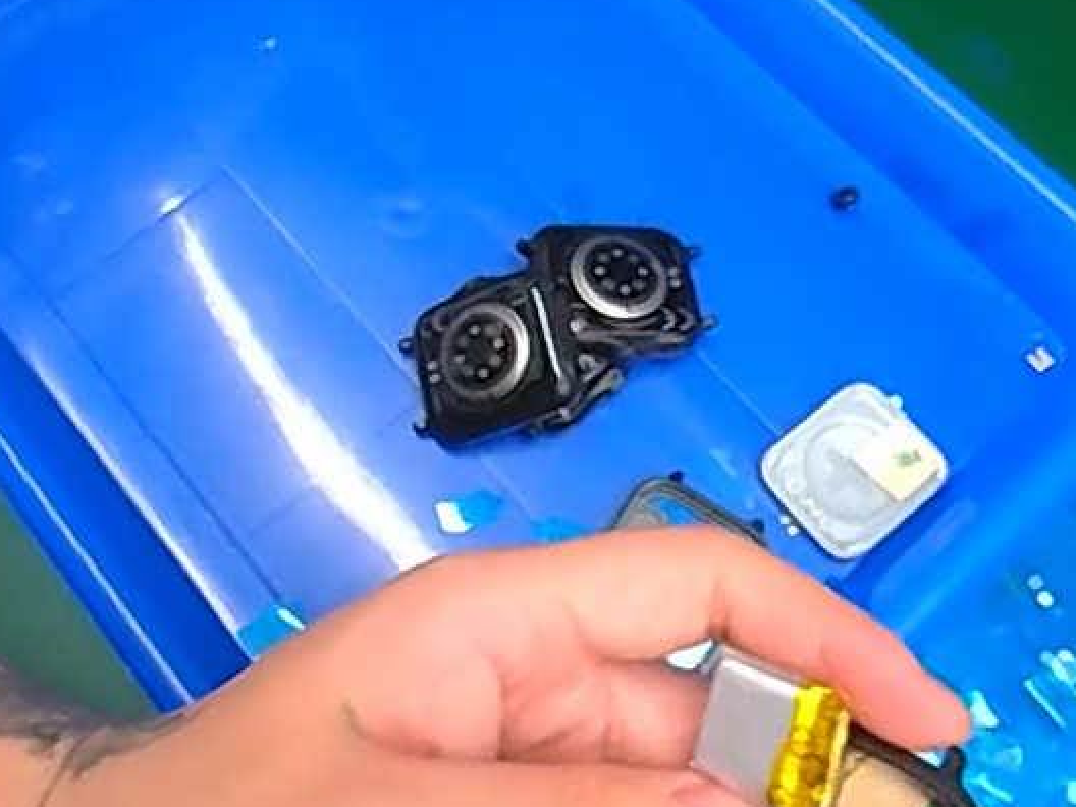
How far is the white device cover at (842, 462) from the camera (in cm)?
30.5
